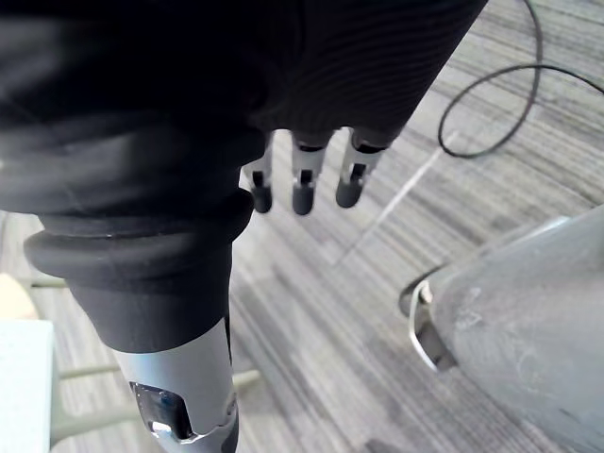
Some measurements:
Can you tell me whether point x=552, y=162 or point x=382, y=139 is closer to the camera?

point x=382, y=139

Now find how far point x=347, y=359 is from point x=552, y=162. No need to be exact.

488 mm

Check if point x=347, y=359 is closer to camera than point x=431, y=151.

nope

